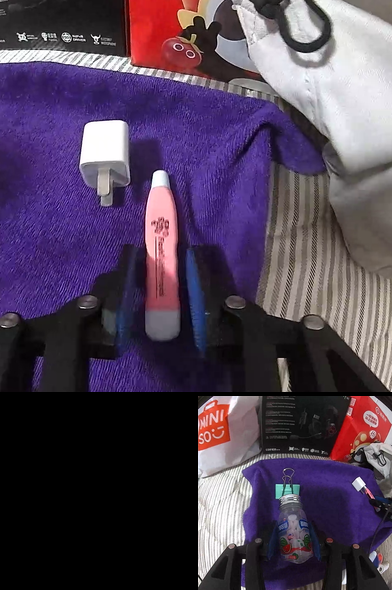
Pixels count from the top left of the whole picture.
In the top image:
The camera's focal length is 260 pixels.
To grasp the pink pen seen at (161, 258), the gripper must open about 0.6 inches.
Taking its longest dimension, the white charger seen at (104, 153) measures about 1.8 inches.
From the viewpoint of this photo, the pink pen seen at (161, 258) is 4.6 inches away.
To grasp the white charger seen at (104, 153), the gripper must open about 1.0 inches.
